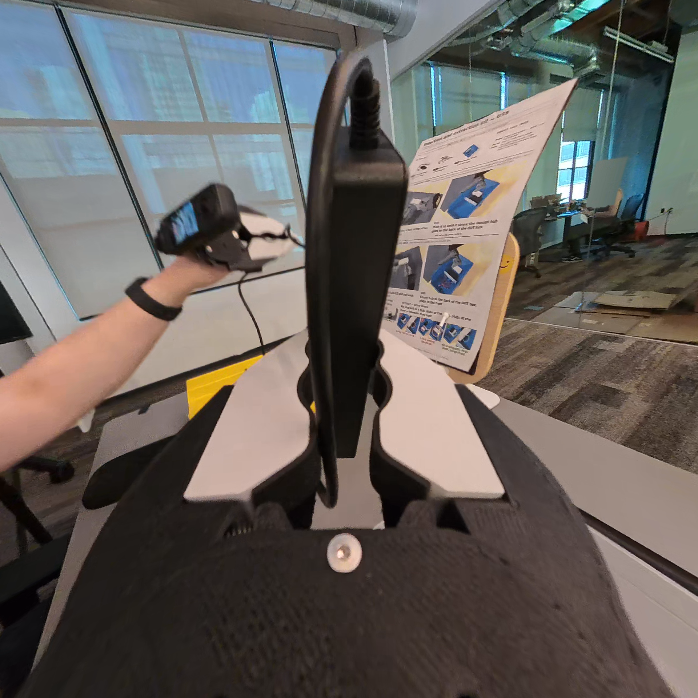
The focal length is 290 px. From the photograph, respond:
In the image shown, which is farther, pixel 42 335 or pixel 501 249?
pixel 42 335

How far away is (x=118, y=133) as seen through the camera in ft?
7.571

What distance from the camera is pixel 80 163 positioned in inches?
87.86

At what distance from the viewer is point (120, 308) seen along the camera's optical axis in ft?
1.236

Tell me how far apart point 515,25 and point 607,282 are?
2932 millimetres

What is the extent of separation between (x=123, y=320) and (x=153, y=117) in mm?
3048

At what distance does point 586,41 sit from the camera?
12.713 feet

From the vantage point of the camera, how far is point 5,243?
6.803 feet

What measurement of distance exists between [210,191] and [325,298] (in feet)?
0.984

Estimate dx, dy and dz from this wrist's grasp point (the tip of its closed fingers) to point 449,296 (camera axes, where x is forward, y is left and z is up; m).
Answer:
(0.331, -0.164, 0.079)

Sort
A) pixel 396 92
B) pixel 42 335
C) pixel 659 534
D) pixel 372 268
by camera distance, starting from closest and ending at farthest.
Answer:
pixel 372 268 < pixel 659 534 < pixel 42 335 < pixel 396 92

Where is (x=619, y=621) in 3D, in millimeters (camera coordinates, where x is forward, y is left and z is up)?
(46, -42, -43)

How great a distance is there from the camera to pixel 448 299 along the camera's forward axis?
47.7 centimetres

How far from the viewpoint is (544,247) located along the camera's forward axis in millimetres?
4753

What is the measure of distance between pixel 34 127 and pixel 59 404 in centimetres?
302.6

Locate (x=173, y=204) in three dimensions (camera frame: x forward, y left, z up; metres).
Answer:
(2.607, 1.561, 1.283)

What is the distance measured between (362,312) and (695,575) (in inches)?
18.27

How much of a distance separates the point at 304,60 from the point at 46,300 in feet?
10.440

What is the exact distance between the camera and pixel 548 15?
2.879 metres

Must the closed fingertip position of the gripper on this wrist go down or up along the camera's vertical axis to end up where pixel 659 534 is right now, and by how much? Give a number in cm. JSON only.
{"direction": "down", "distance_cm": 21.7}

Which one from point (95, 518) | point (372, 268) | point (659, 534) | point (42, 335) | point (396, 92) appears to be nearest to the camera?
point (372, 268)

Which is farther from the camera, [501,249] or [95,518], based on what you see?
[95,518]

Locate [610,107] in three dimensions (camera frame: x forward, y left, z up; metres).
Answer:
(4.632, -4.143, 3.827)

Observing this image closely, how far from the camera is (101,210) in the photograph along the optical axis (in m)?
2.354

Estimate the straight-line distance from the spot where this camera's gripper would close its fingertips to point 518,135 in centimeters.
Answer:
49.4

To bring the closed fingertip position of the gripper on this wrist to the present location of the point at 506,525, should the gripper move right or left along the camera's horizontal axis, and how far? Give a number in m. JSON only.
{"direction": "right", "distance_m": 0.032}

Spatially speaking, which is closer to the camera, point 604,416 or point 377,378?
point 377,378
